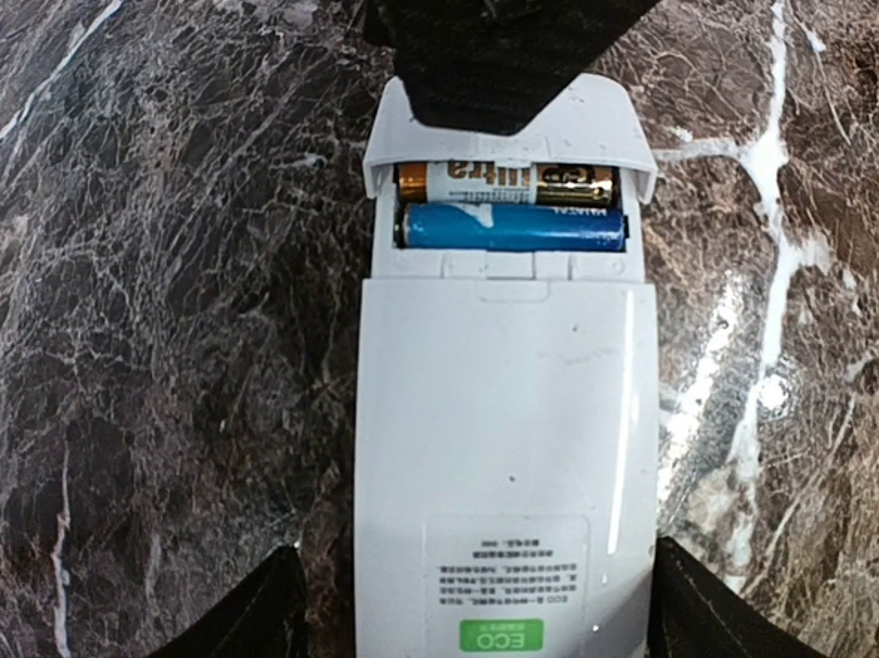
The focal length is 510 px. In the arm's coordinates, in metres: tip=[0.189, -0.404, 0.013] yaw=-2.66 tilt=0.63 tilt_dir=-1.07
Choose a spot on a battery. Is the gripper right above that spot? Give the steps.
Battery: at (495, 227)
Where the gripper would land: (476, 573)
Error right in the image ≈ 0.005 m
Error up in the image ≈ 0.066 m
Image right, in the arm's axes = (cos(yaw), sin(yaw)) = (cos(-2.66), sin(-2.66)) = (-0.886, -0.463)
Image up, in the arm's axes = (-sin(yaw), cos(yaw)) = (0.463, -0.886)
Move = error right * image right + error up * image up = 0.005 * (-0.886, -0.463) + 0.066 * (0.463, -0.886) = (0.026, -0.061) m
Goal = tip + move = (0.189, -0.404) + (0.026, -0.061) = (0.215, -0.465) m
Distance to move = sqrt(0.026^2 + (-0.061)^2) = 0.066 m
Lined up (within 0.02 m)? 0.066 >= 0.02, so no
